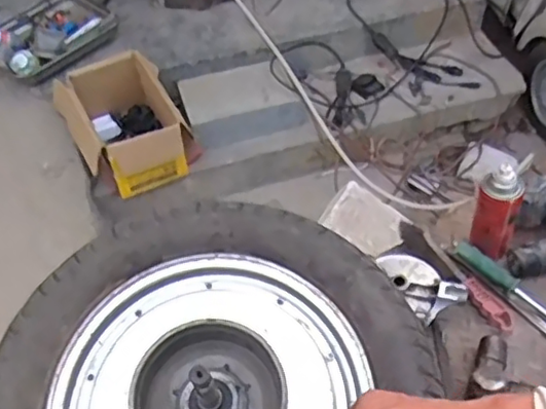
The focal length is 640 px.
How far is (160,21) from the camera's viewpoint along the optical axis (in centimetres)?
208.1

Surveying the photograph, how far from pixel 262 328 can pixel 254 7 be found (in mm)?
1659

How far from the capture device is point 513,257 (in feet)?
3.117

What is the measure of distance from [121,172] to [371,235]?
2.130 feet

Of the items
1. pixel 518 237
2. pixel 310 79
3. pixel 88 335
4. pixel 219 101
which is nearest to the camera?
pixel 88 335

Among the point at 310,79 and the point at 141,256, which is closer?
the point at 141,256

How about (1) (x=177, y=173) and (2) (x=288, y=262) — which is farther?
(1) (x=177, y=173)

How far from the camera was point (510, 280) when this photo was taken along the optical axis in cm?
92.1

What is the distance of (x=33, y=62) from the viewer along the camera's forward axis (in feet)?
5.845

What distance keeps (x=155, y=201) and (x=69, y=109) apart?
13.04 inches

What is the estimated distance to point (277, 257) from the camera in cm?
59.3

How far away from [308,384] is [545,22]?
5.992 feet

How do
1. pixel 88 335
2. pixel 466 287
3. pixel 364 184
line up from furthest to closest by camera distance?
pixel 364 184 → pixel 466 287 → pixel 88 335

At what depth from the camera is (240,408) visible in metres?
0.521

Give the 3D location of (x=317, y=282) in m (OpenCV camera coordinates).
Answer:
(0.040, 0.070, 0.580)

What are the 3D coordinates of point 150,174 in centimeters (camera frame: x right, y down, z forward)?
(-31.9, -7.9, 168.2)

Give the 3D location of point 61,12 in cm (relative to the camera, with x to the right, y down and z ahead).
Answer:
(-66.1, -59.9, 201.8)

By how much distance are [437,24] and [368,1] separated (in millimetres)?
242

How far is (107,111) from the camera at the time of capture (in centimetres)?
185.9

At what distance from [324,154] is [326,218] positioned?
1.009ft

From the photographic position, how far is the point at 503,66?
6.959 feet

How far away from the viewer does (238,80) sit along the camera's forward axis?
185.1 centimetres

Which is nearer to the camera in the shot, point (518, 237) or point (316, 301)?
point (316, 301)
